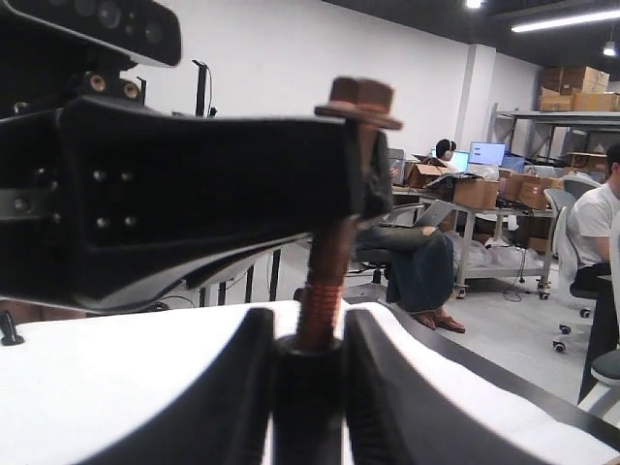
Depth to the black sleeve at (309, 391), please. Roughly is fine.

4in

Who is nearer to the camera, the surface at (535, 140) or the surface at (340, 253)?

the surface at (340, 253)

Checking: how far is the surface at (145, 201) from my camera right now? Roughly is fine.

5in

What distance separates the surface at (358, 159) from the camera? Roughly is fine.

4in

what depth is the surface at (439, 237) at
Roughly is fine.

106in

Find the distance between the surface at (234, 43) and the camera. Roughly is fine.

184in

